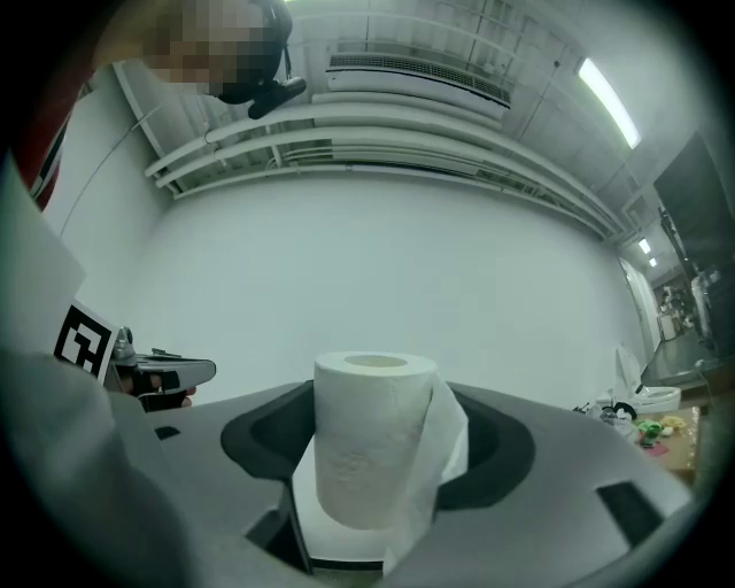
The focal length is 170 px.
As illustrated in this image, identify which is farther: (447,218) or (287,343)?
(447,218)

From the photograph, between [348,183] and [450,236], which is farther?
[348,183]

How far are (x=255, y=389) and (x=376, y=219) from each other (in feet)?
4.099

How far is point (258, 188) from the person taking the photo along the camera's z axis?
4.283 feet

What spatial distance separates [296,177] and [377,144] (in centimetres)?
78.2

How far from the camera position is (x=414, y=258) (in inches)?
40.77

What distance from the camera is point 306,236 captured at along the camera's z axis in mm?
1079

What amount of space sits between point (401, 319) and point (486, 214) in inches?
50.62

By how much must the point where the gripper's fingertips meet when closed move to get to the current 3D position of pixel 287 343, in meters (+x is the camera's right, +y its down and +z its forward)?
(-0.395, 0.200, 0.694)

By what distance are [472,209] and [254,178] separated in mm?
2108

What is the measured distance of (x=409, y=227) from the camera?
1144 mm

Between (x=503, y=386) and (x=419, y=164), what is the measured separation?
1874 millimetres

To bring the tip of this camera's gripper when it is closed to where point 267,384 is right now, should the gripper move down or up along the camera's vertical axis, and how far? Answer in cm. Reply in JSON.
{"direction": "down", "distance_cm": 38.7}

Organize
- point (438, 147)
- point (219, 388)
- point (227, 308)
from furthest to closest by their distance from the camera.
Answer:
point (438, 147), point (227, 308), point (219, 388)

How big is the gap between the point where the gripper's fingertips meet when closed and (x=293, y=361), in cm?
80.0

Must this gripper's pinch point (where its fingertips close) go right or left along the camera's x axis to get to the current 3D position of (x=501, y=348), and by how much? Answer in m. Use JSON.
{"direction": "right", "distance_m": 0.775}

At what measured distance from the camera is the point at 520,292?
0.992 metres

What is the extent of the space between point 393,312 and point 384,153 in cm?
141.0

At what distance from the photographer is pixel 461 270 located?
3.365 ft

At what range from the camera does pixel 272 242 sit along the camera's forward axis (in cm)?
105.1

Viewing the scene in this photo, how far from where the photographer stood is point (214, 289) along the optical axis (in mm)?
901

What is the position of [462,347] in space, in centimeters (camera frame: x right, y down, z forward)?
(49.9, 28.8, 83.4)

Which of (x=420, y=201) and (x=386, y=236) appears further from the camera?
(x=420, y=201)

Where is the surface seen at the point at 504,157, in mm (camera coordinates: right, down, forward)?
(1236, -1228, 1084)

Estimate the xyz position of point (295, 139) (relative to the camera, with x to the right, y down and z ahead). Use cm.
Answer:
(-57.6, -122.1, 104.8)

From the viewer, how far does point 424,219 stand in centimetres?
118.7

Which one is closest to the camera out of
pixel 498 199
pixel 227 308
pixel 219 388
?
pixel 219 388
